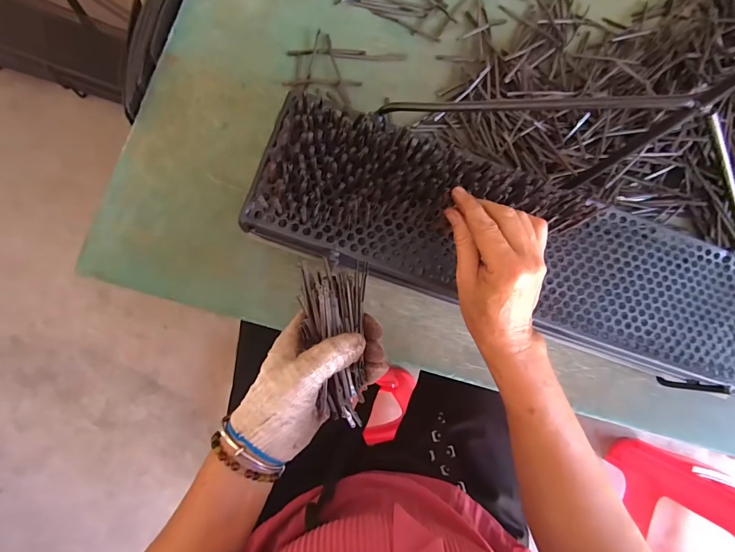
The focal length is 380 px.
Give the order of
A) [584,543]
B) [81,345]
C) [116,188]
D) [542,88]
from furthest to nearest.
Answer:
1. [81,345]
2. [542,88]
3. [116,188]
4. [584,543]

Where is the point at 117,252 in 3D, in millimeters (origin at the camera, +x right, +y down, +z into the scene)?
(-267, -25, 405)

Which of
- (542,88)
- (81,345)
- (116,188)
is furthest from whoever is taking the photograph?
(81,345)

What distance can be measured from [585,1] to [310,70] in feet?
1.34

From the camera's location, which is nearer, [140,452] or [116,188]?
[116,188]

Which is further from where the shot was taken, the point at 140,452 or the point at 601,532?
the point at 140,452

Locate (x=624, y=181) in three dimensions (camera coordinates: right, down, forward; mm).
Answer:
(335, -123, 495)

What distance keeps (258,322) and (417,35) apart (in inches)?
16.39

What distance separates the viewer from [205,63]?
444 millimetres

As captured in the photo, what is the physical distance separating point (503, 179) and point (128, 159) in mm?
395

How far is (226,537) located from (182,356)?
0.83 meters

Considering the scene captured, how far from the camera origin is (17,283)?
3.100 feet

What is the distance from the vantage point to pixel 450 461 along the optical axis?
455 mm

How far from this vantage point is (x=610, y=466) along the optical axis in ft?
3.56

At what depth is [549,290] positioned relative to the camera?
0.38 metres

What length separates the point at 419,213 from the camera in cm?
37.2

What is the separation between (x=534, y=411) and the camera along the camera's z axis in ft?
0.99

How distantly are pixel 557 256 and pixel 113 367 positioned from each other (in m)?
1.05

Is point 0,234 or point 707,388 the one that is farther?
point 0,234

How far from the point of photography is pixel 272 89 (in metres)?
0.46

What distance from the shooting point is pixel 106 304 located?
3.138ft

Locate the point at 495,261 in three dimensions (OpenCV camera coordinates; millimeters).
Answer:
(94, -11, 279)

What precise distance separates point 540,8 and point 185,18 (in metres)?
0.46
